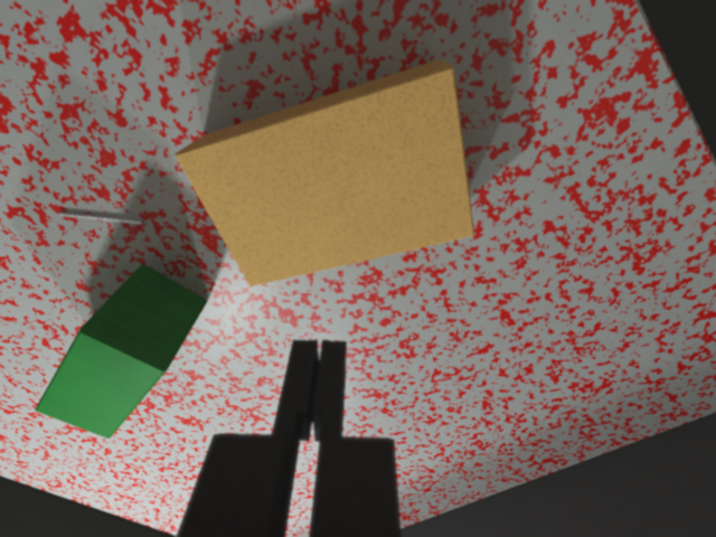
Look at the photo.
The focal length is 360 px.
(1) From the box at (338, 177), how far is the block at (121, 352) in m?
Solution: approx. 0.143 meters
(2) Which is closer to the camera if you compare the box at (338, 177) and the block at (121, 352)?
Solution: the box
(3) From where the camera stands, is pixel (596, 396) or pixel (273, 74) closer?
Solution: pixel (273, 74)
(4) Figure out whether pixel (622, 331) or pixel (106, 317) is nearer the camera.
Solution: pixel (106, 317)
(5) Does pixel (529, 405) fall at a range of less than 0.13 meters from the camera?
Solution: nope
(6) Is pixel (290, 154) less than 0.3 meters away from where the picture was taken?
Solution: yep
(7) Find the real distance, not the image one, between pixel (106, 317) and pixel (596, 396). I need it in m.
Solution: approx. 0.348 meters
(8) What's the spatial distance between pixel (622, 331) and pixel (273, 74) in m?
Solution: approx. 0.272 meters
